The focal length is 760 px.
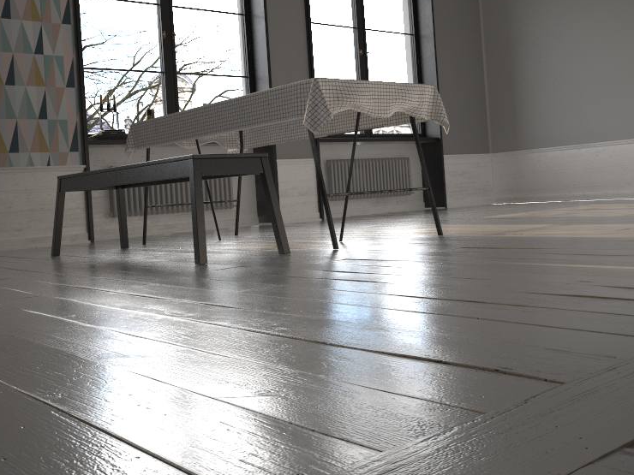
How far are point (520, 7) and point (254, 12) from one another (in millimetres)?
3291

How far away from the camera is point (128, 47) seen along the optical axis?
3909 cm

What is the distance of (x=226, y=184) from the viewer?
683 cm

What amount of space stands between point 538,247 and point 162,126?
2514 millimetres

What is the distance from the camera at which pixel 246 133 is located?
17.2 feet

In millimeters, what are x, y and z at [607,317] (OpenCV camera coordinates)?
(526, 145, 1382)

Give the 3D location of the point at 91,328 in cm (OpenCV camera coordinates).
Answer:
(-49, 20, 167)

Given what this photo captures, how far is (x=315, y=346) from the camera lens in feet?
4.31

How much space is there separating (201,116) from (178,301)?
230cm

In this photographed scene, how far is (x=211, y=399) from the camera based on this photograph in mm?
1004

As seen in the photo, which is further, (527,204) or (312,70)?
(527,204)

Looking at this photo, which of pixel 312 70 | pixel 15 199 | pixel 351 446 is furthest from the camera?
pixel 312 70

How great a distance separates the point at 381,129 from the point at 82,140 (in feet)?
150

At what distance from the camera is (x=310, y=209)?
721 cm

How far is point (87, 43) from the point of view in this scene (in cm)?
3772

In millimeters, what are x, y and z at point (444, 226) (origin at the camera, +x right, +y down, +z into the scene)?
(799, -72, 4765)

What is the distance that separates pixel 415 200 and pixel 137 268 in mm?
5716

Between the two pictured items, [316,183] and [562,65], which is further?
[562,65]

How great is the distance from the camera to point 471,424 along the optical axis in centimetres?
83

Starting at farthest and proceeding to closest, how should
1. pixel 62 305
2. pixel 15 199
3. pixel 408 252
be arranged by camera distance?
1. pixel 15 199
2. pixel 408 252
3. pixel 62 305

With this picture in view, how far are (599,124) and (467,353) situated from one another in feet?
24.1

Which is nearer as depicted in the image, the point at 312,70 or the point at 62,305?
the point at 62,305

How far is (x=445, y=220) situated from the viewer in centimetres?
557
